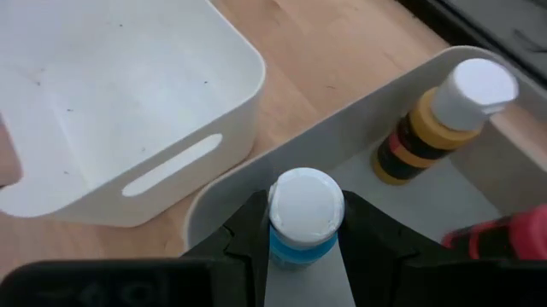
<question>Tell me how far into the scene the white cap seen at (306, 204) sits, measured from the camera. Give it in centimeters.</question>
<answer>Approximately 8.7 centimeters</answer>
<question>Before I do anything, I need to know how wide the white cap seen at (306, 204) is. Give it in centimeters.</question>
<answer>Approximately 2.4 centimeters</answer>
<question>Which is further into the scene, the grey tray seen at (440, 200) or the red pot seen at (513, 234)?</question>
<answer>The grey tray</answer>
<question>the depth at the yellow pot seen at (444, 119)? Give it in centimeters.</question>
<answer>Approximately 13.2 centimeters</answer>
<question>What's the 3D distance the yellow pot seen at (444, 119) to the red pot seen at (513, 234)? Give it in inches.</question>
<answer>Approximately 2.4 inches</answer>
